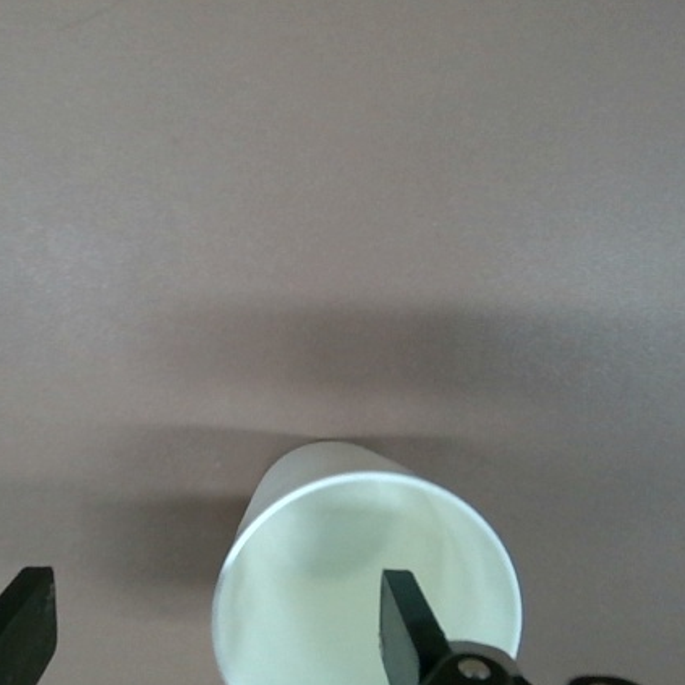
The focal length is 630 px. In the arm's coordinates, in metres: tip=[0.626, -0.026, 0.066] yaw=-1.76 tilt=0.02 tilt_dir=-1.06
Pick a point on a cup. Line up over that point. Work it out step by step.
Cup: at (336, 515)
Going straight down, the gripper lands at: (216, 610)
Offset right in the picture ~ 0.040 m
Offset up in the picture ~ 0.003 m
Picture right, in the arm's axes = (cos(yaw), sin(yaw)) = (cos(-1.76), sin(-1.76)) = (-0.188, -0.982)
Picture up, in the arm's axes = (-sin(yaw), cos(yaw)) = (0.982, -0.188)
Move = offset right * picture right + offset up * picture up = 0.040 * (-0.188, -0.982) + 0.003 * (0.982, -0.188) = (-0.005, -0.040) m
Goal = tip + move = (0.626, -0.026) + (-0.005, -0.040) = (0.621, -0.066) m
Distance to move = sqrt((-0.005)**2 + (-0.040)**2) = 0.040 m
Lined up already (within 0.02 m)? 0.040 >= 0.02, so no
